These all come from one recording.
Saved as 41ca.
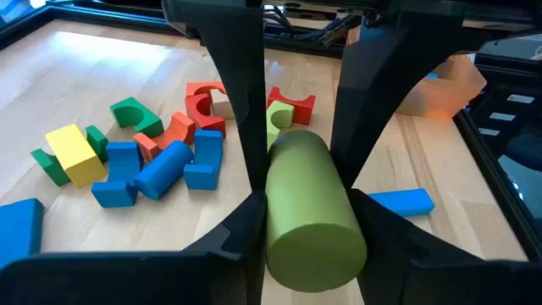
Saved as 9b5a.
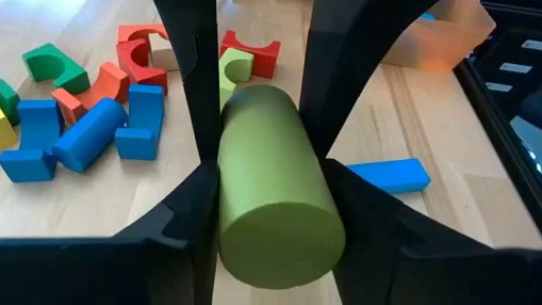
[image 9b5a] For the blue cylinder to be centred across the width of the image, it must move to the right.
